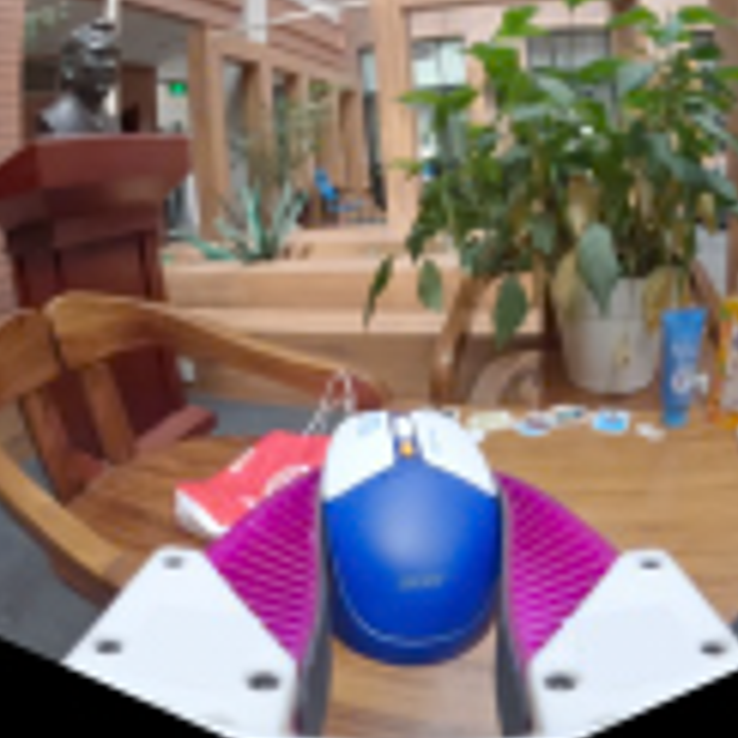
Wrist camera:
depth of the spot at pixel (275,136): 5808 mm
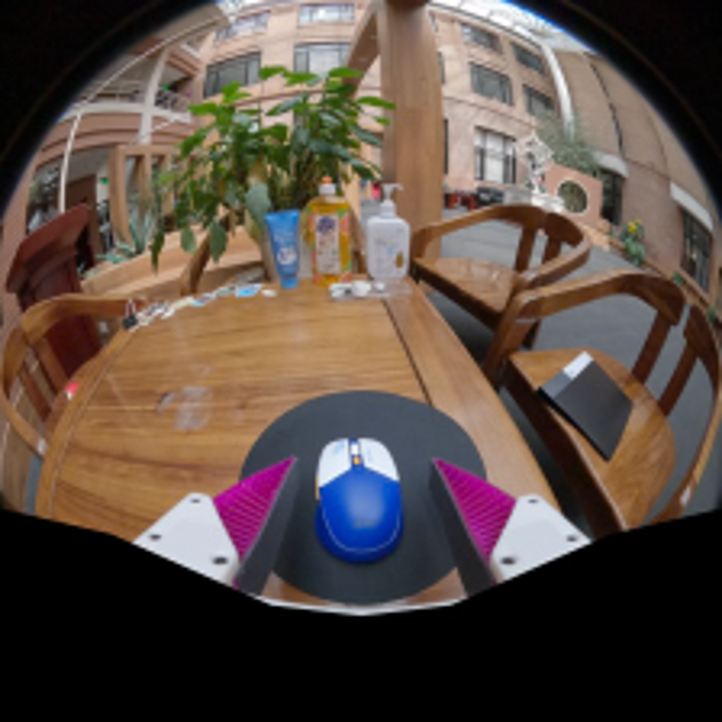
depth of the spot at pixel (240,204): 749 mm
